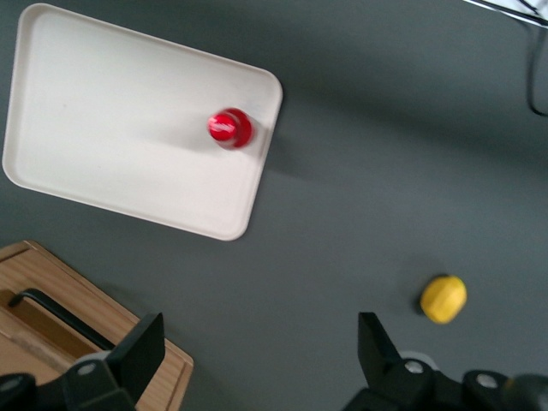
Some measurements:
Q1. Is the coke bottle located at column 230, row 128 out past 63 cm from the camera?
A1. no

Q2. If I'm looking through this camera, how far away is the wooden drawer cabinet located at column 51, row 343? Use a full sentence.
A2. The camera depth at the wooden drawer cabinet located at column 51, row 343 is 40.2 cm.

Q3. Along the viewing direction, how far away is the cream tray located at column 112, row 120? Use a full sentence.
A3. The cream tray located at column 112, row 120 has a depth from the camera of 49.5 cm.

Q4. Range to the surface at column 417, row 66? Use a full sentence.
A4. The camera depth at the surface at column 417, row 66 is 49.7 cm.

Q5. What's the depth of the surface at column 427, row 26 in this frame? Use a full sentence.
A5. Relative to the camera, the surface at column 427, row 26 sits at a depth of 48.6 cm.

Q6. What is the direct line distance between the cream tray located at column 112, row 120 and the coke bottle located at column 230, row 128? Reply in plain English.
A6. Straight-line distance, the cream tray located at column 112, row 120 to the coke bottle located at column 230, row 128: 26.6 cm.

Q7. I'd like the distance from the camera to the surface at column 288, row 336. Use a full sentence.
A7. Measured from the camera, the surface at column 288, row 336 is 57.8 cm away.

